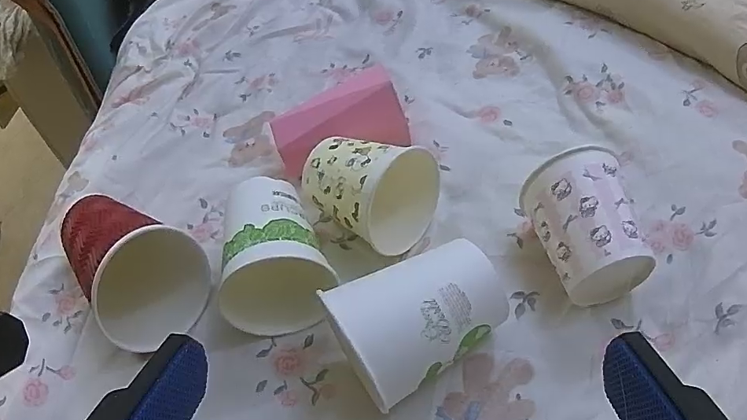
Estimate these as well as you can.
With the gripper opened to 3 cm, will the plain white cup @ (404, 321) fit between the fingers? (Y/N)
N
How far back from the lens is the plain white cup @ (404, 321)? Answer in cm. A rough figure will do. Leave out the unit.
22
